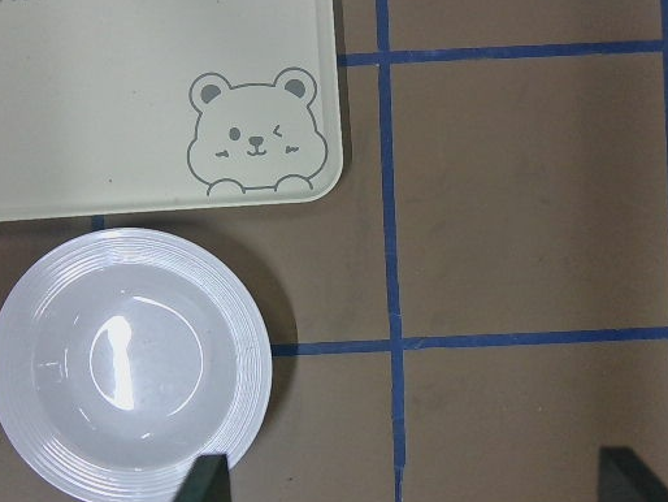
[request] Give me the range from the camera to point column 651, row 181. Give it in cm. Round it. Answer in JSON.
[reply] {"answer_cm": 48}
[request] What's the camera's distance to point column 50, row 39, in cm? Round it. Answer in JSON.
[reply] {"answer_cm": 51}
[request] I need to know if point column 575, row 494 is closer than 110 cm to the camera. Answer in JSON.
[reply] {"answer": true}
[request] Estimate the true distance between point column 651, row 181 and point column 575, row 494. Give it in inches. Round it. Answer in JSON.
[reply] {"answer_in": 11}
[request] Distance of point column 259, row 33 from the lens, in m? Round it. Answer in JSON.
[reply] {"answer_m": 0.50}
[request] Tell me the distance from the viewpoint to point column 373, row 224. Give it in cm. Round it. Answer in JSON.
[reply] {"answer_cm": 50}
